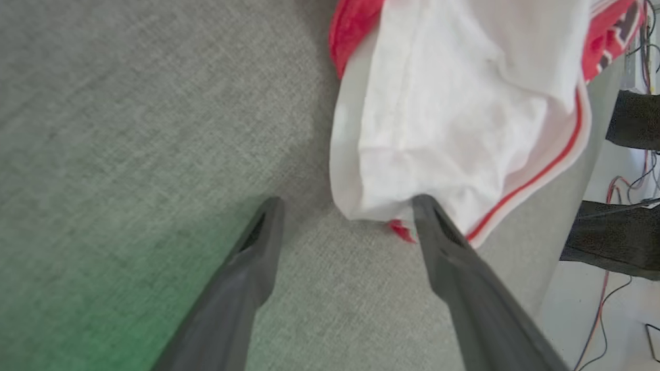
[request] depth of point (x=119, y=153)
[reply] 9.4 cm
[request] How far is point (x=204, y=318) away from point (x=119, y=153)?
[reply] 5.5 cm
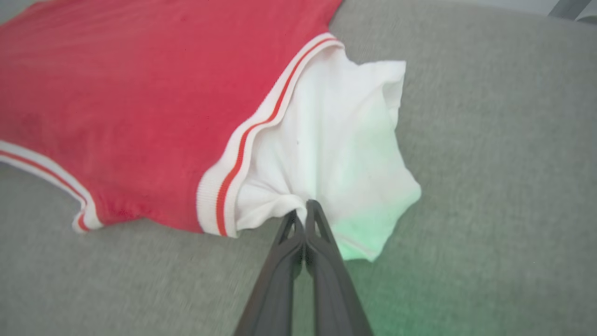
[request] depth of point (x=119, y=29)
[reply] 22.1 cm
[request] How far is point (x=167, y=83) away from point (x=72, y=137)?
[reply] 7.7 cm
